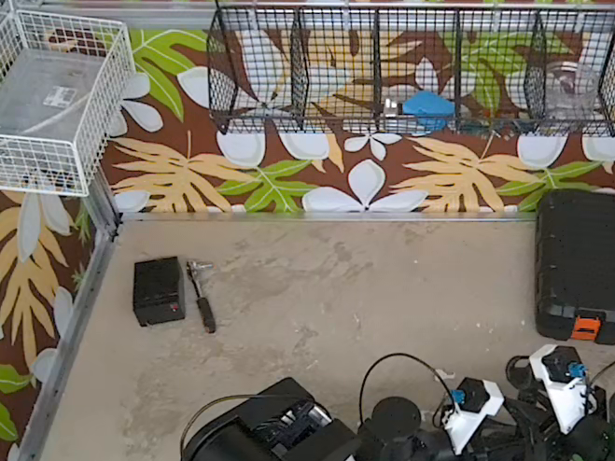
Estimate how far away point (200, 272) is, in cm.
114.4
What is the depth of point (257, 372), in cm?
103.2
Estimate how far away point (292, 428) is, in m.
0.629
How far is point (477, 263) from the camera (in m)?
1.167
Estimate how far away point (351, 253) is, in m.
1.183
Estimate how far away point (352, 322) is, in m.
1.090
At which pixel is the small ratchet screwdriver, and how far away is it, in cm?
(194, 269), 113.4 cm
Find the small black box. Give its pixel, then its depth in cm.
(158, 292), 107.7 cm
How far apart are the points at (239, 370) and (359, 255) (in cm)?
29.0
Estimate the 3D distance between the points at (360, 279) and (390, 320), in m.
0.100
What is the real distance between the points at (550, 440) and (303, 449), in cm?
29.5
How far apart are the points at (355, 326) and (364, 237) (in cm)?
19.9
